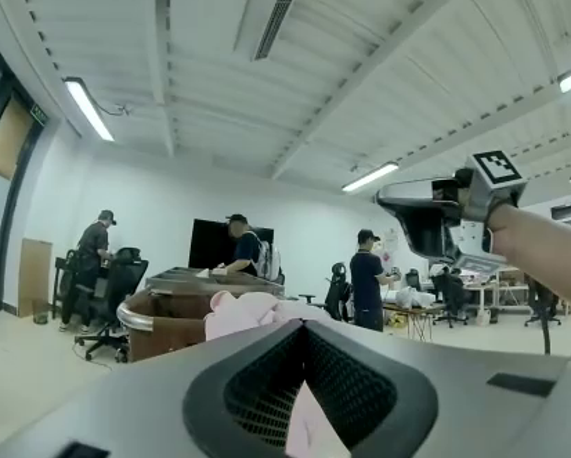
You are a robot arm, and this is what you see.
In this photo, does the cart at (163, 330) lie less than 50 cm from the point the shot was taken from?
Yep

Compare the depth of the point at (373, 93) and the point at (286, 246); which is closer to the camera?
The point at (373, 93)

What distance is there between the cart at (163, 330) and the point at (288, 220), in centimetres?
361 cm

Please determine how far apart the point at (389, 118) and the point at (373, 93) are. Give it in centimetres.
50 cm

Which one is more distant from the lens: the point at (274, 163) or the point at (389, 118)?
The point at (274, 163)

